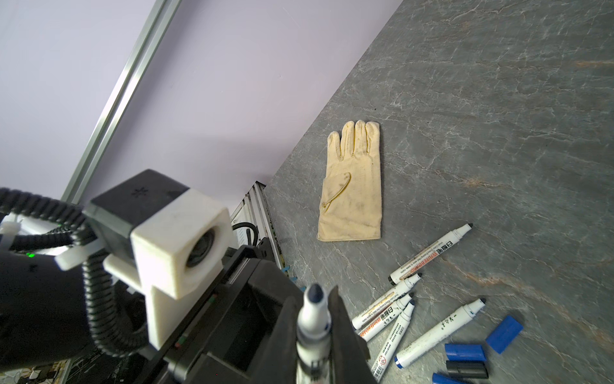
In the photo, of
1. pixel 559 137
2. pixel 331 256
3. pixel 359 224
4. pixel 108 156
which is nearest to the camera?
pixel 559 137

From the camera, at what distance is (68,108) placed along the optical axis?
453mm

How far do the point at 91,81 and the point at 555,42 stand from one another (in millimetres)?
772

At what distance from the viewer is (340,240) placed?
39.4cm

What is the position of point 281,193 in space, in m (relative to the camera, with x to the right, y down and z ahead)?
(-0.068, 0.004, 0.593)

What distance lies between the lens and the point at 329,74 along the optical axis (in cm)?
58.8

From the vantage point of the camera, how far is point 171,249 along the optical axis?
7.8 cm

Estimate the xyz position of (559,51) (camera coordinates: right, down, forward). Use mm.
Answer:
(316, -165, 258)

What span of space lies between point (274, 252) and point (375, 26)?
23.57 inches

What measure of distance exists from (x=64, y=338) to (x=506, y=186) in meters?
0.403

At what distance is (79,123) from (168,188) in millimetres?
587

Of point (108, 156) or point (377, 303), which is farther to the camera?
point (108, 156)

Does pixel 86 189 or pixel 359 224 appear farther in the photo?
pixel 86 189

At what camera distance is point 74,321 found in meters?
0.132

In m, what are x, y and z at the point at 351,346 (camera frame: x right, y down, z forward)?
(0.013, 0.043, 0.066)

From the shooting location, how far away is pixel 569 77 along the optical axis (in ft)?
0.796

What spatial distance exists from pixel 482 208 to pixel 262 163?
55.7 cm

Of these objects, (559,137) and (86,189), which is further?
(86,189)

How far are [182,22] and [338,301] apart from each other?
57.8 cm

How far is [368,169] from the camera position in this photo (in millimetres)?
398

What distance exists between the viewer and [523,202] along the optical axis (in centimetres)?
23.6

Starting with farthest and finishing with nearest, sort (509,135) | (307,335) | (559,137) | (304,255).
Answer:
(304,255)
(509,135)
(559,137)
(307,335)

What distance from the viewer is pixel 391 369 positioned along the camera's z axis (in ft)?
0.909
